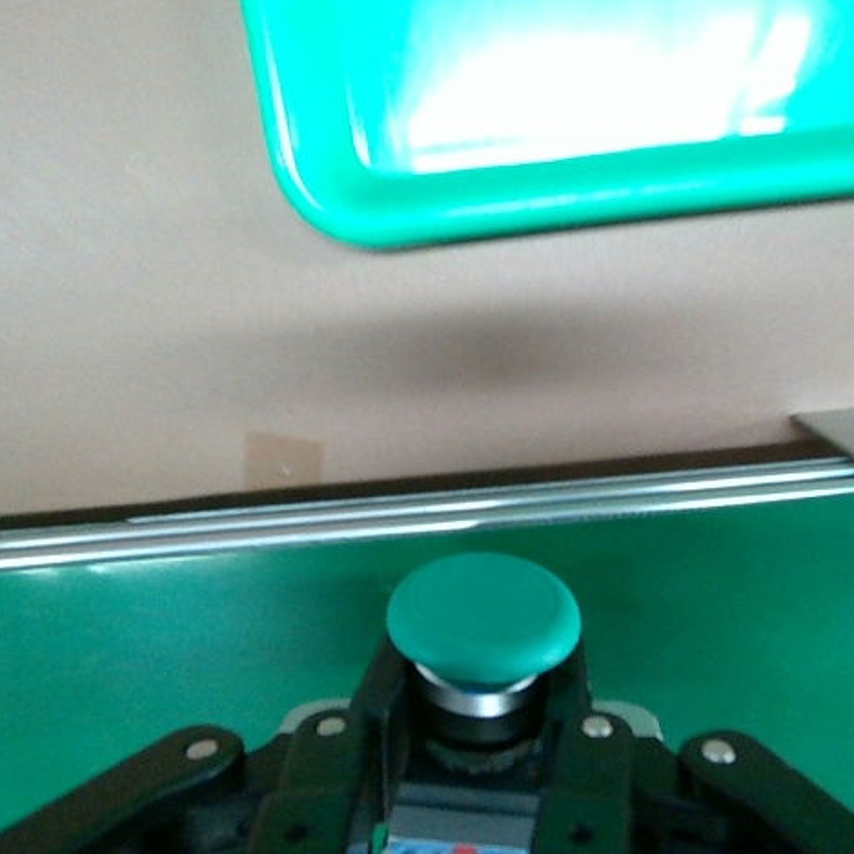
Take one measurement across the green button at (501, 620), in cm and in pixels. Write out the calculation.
Actual size ≈ 3.8 cm
Edge pixels: (386, 620), (579, 620)
Apparent size = 579 - 386 = 193 px
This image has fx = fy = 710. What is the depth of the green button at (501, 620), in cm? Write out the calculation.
Distance = focal length · actual size / apparent size = 710 · 3.8 / 193 = 14.0 cm
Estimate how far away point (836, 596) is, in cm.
19.3
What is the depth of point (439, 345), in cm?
25.0
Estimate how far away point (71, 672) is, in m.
0.205
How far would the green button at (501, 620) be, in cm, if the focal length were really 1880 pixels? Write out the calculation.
Distance = focal length · actual size / apparent size = 1880 · 3.8 / 193 = 37.0 cm
